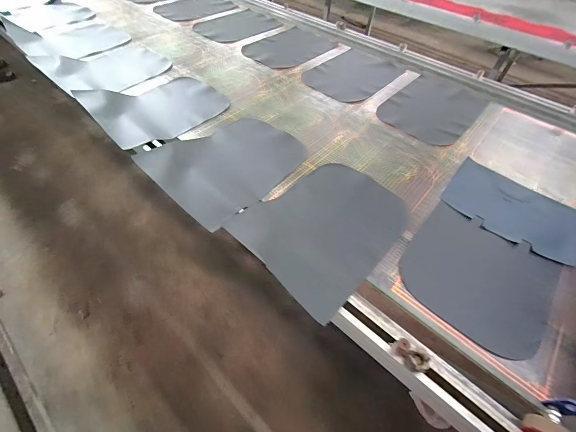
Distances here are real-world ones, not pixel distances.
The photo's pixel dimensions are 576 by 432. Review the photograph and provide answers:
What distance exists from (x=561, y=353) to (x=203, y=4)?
6.772 feet

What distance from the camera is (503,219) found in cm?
76.3

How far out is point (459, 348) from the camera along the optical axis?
1.850 feet

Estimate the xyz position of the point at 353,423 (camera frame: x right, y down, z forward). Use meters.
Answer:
(0.260, 0.825, 1.095)

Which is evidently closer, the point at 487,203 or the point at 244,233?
the point at 244,233

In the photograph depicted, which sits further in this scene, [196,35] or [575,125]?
[196,35]

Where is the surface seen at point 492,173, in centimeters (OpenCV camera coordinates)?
(64.8, -13.6, 87.4)

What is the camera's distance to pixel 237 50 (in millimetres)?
1297

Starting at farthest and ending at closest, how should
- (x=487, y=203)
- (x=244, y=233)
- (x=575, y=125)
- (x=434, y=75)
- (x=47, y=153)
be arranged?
(x=47, y=153) > (x=434, y=75) > (x=575, y=125) > (x=487, y=203) > (x=244, y=233)

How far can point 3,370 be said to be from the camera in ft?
3.445

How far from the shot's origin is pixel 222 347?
48.54 inches

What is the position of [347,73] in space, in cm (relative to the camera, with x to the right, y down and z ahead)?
(26.0, -62.4, 120.4)

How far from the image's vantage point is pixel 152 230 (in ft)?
4.666

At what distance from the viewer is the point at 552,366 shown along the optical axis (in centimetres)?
54.5

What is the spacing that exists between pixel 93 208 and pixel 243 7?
141.5cm

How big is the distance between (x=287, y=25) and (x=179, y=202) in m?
1.318

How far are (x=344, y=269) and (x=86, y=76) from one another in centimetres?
116.8

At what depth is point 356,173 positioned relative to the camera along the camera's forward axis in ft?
2.751

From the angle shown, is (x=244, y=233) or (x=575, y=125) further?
(x=575, y=125)

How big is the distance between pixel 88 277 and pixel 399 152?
147.0cm

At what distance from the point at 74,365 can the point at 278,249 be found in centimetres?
110.3

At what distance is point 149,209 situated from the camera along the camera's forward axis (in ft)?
4.861

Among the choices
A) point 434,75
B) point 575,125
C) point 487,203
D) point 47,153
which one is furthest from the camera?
point 47,153
